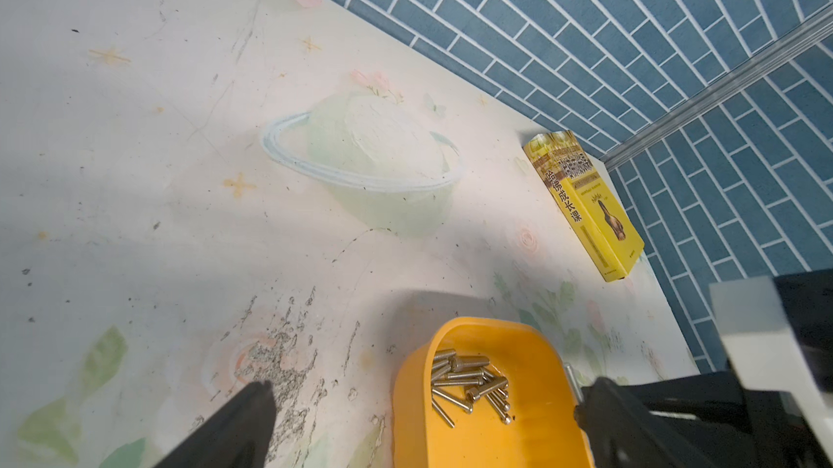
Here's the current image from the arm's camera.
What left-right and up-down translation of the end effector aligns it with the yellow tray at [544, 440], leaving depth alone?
0.107 m to the right and 0.232 m down, roughly.
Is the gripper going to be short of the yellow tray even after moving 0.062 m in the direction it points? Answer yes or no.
yes
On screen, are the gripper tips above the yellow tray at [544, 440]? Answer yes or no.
Yes.
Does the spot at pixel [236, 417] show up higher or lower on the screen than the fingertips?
The spot at pixel [236, 417] is lower in the picture.
